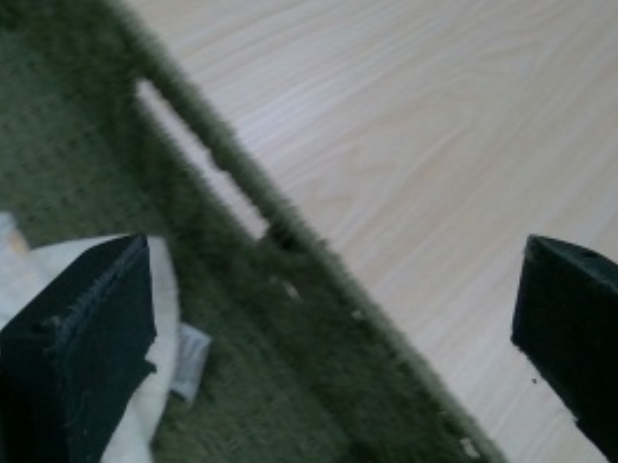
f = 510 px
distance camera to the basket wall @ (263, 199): 169 mm
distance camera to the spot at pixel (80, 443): 69 mm
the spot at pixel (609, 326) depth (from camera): 77 mm
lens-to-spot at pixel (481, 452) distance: 158 mm
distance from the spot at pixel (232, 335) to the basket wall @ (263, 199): 114 mm
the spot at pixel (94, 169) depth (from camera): 266 mm
